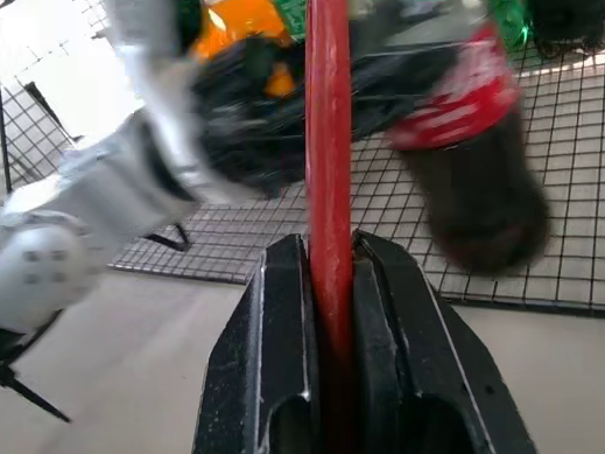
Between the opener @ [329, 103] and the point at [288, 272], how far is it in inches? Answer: Somewhere around 1.1 in.
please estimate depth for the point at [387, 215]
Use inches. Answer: It's roughly 11.6 in from the lens.
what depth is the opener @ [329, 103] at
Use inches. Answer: That's 2.9 in.
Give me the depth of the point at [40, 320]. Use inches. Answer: Estimated at 8.4 in.
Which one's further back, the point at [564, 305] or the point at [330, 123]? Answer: The point at [564, 305] lies farther out.
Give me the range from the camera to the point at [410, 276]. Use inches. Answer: About 2.9 in.
